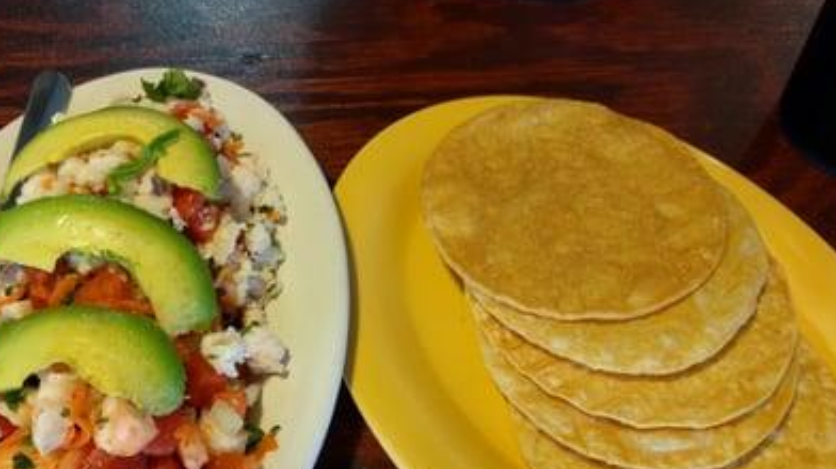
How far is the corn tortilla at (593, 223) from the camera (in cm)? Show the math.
Opposite edges: (423, 208), (726, 208)
Actual size ≈ 13.6 cm
Size in the image = 726 - 423 = 303 px
Focal length ≈ 960 px
Distance = focal length × actual size / size in the image = 960 × 13.6 / 303 = 43.1 cm
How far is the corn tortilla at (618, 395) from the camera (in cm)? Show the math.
Opposite edges: (505, 358), (793, 307)
Actual size ≈ 11.9 cm
Size in the image = √((793 - 505)² + (358 - 307)²) = 292 px
Distance = focal length × actual size / size in the image = 960 × 11.9 / 292 = 39.1 cm
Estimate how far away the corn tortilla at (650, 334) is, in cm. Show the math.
Opposite edges: (510, 331), (760, 231)
Actual size ≈ 11.1 cm
Size in the image = √((760 - 510)² + (331 - 231)²) = 269 px
Distance = focal length × actual size / size in the image = 960 × 11.1 / 269 = 39.6 cm
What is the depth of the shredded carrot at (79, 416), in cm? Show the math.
Opposite edges: (82, 381), (77, 443)
Actual size ≈ 2.2 cm
Size in the image = √((82 - 77)² + (443 - 381)²) = 62 px
Distance = focal length × actual size / size in the image = 960 × 2.2 / 62 = 34.1 cm
